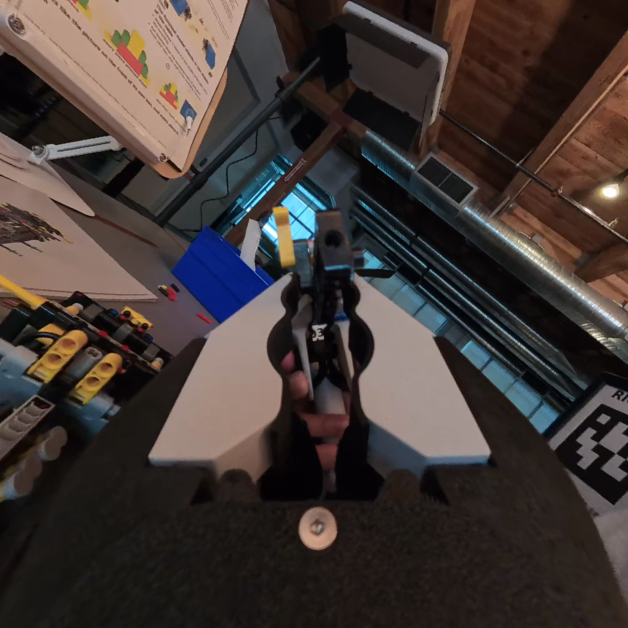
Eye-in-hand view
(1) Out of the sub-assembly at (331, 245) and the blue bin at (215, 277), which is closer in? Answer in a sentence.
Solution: Comparing the sub-assembly at (331, 245) with the blue bin at (215, 277), the nearer to the camera is the sub-assembly.
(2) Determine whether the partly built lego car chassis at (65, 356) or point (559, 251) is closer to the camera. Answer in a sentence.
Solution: Between the partly built lego car chassis at (65, 356) and point (559, 251), the lens is nearest to the partly built lego car chassis at (65, 356).
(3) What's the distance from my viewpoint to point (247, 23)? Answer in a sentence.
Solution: Looking through the camera, point (247, 23) is about 3933 mm away.
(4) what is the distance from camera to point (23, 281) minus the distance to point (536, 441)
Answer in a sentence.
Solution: The range offset of point (23, 281) beyond point (536, 441) is 179 mm.
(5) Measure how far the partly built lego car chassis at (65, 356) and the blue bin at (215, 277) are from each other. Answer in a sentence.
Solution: A straight line from the partly built lego car chassis at (65, 356) to the blue bin at (215, 277) would be 425 mm long.
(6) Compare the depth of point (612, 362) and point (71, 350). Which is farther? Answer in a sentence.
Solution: Between point (612, 362) and point (71, 350), the greater distance from the camera belongs to point (612, 362).
